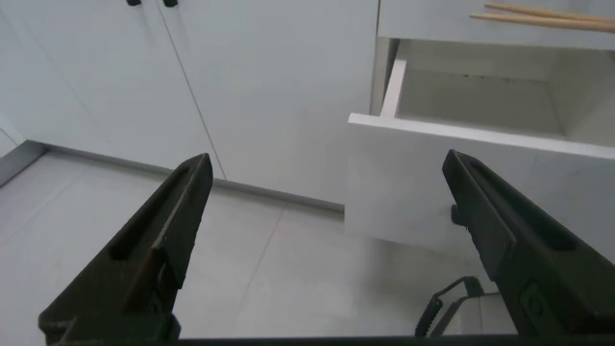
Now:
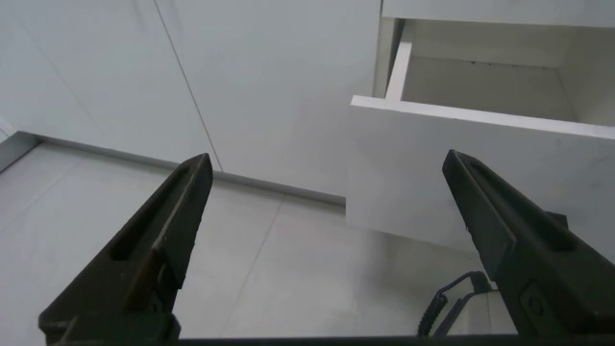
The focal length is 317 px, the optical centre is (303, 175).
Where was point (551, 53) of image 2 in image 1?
[539, 68]
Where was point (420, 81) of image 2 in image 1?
[416, 94]
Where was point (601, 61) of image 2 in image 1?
[584, 77]
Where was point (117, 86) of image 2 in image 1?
[125, 98]
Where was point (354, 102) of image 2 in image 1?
[351, 119]
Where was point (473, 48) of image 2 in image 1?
[466, 63]
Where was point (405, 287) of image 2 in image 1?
[403, 293]
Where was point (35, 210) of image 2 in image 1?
[42, 218]
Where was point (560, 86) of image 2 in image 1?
[548, 100]
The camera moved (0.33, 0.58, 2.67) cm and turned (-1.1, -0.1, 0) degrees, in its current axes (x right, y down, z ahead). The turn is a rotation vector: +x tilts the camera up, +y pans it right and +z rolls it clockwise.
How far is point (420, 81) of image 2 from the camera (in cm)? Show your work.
In image 1: (416, 94)
Lens distortion: small
With the camera's turn undone = (416, 94) rotated by (1.1, 0.1, 0) degrees = (417, 87)
Parallax in y = 87 − 81 = 6 px, too small to triangulate
Depth by eye ≈ 62.4 cm
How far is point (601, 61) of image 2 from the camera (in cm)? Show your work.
In image 1: (584, 77)
Lens distortion: small
With the camera's turn undone = (584, 77) rotated by (1.1, 0.1, 0) degrees = (587, 70)
Parallax in x = 587 − 601 = -14 px
Pixels from centre = 587 − 303 = 284 px
Depth = (focal length × move right − pixels from centre × move ahead) / parallax = (317 × 0.33 − 284 × 2.67) / (-14) = (104.61 − 758.28) / (-14) = -653.67 / (-14) = 46.7 cm
